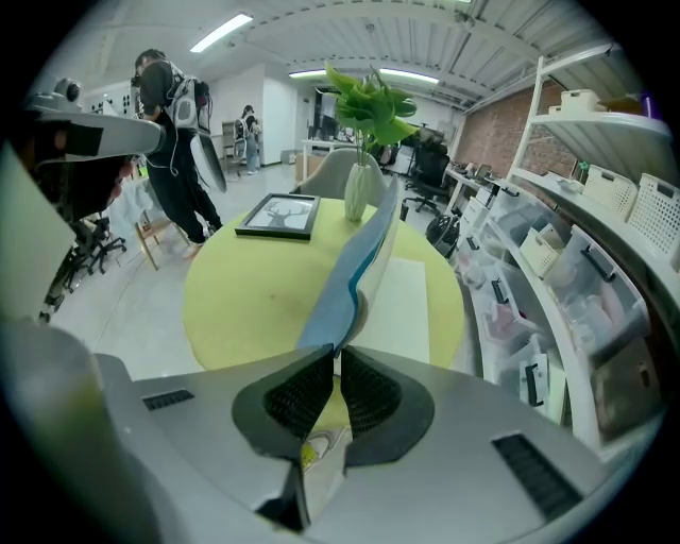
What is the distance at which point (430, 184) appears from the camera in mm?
2275

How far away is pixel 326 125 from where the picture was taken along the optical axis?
8.014 feet

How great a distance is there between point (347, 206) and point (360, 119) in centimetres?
18.8

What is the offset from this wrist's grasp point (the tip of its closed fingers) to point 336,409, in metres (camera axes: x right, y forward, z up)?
(0.004, 0.018, -0.085)

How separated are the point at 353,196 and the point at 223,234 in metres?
0.283

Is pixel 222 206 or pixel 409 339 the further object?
pixel 222 206

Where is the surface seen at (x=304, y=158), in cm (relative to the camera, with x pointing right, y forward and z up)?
(-61.5, 243.8, 189.7)

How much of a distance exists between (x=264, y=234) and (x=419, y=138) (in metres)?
5.703

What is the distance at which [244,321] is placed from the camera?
0.562 feet

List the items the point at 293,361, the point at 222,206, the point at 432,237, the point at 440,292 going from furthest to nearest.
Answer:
the point at 222,206
the point at 432,237
the point at 440,292
the point at 293,361

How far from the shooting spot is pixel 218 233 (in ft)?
0.927

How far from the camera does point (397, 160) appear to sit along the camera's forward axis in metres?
4.539

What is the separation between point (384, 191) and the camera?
77.1cm

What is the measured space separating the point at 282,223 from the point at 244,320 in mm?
213

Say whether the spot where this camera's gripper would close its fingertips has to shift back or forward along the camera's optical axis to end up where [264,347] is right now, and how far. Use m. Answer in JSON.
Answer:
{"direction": "forward", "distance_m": 0.048}

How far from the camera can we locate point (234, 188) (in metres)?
2.430

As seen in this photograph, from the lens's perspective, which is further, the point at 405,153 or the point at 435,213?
the point at 405,153

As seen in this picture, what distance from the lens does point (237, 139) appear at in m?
2.805

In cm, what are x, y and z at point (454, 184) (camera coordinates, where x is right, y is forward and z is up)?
(211.0, 237.3, 153.3)

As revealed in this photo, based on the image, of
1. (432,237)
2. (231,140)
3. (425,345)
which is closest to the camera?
(425,345)

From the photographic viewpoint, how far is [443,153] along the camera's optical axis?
2087 mm

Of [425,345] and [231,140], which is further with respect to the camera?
[231,140]

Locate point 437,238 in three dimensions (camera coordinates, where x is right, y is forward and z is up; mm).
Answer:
(922, 1361, 274)

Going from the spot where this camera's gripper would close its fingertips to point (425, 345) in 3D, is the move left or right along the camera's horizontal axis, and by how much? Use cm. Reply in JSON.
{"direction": "right", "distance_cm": 11.3}

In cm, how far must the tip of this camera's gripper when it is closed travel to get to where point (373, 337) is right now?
8.7

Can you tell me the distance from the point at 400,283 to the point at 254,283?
21.8cm

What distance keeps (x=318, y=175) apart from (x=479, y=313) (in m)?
1.236
